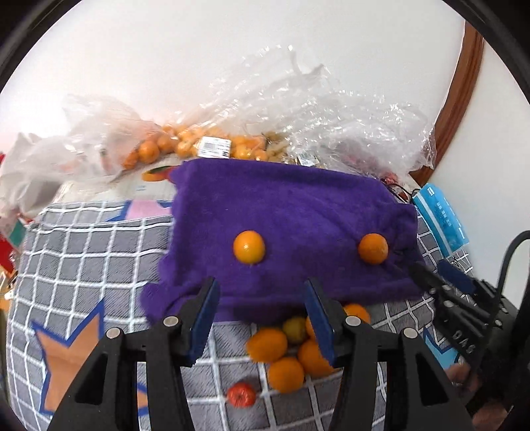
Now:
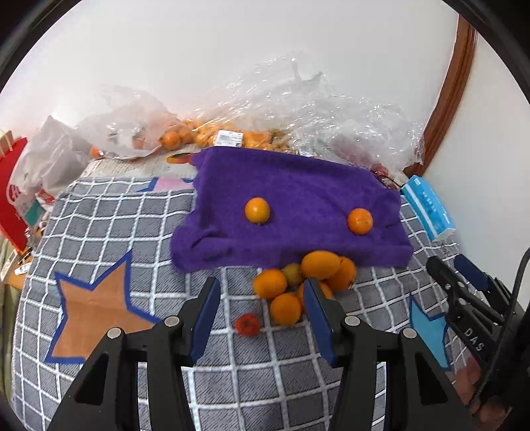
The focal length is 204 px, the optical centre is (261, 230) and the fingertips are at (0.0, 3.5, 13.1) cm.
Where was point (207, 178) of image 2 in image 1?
[187, 202]
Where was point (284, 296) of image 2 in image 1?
[284, 361]
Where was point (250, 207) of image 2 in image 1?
[240, 243]
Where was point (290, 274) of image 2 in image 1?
[291, 331]
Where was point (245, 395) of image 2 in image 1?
out of view
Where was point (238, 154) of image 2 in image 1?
[226, 167]
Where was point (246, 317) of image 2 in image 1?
[240, 388]
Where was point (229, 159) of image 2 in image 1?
[214, 175]
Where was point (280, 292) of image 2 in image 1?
[279, 355]
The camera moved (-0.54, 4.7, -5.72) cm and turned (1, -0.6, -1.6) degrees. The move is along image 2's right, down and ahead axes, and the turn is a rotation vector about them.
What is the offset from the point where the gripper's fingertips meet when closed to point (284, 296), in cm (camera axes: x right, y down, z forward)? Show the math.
In image 1: (284, 361)
Lens distortion: too large to triangulate
Depth ~ 19.7 cm
Right of the camera ~ 2.3 cm
Down from the camera ~ 6.7 cm
From the fingertips = (right, down, depth) - fingertips = (2.3, 6.7, 19.7) - (0.0, 3.5, 13.1) = (2.3, 3.2, 6.6) cm
Would the fingertips close on that exact spot? no
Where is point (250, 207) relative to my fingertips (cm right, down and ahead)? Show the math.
In image 1: (240, 243)
Lens distortion: small
With the camera's turn undone = (240, 243) rotated by (-1, 0.6, 1.6) degrees = (242, 246)
Parallax in y = 246 - 207 = 39 px
Pixels from centre = 246 - 230 = 16 px
Depth = (focal length * move down - pixels from centre * move ahead) / parallax = (204 * 4.7 - 16 * (-5.72)) / 39 = (958.8 - (-91.52)) / 39 = 1050.32 / 39 = 26.9 cm
Right of the camera = (x - centre x) * depth / focal length = (250 - 261) * 26.9 / 204 = -1.5 cm
Down from the camera = (y - centre y) * depth / focal length = (207 - 230) * 26.9 / 204 = -3.0 cm
From the fingertips = (right, down, depth) - fingertips = (-1.5, -3.0, 26.9) - (0.0, 3.5, 13.1) = (-1.5, -6.5, 13.8) cm
Would the fingertips close on that exact spot? no
